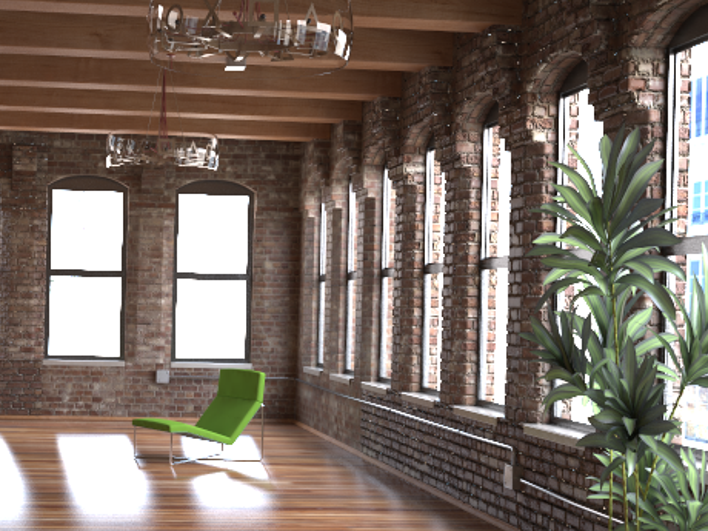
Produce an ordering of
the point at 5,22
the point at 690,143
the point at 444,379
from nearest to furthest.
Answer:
1. the point at 690,143
2. the point at 5,22
3. the point at 444,379

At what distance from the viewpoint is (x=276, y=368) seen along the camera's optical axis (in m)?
16.0

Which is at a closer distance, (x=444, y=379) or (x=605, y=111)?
(x=605, y=111)

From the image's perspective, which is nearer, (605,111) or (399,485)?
(605,111)

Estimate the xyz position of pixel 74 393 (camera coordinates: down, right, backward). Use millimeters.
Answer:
(1477, -3226, -15513)

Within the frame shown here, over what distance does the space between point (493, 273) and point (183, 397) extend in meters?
6.99

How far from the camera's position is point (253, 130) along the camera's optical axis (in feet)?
46.3

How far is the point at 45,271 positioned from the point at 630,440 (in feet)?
36.7

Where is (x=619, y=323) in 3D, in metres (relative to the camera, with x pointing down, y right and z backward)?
(0.25, 1.11, -5.91)

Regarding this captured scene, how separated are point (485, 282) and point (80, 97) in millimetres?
4544

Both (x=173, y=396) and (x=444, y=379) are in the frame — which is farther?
(x=173, y=396)

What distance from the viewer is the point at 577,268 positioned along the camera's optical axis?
17.8 feet

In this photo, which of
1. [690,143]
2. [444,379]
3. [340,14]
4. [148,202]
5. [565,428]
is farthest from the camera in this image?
[148,202]

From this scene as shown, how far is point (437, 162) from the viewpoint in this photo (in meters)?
10.4

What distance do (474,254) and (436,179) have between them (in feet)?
4.75

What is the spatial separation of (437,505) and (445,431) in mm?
629

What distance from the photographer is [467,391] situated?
9.83 m

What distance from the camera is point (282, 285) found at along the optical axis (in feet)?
52.7

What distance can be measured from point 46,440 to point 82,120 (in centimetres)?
327

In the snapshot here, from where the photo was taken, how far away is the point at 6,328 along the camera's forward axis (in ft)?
50.4

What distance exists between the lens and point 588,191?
541cm

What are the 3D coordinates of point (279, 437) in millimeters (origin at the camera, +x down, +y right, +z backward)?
(1793, -777, -14139)

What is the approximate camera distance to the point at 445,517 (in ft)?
29.6
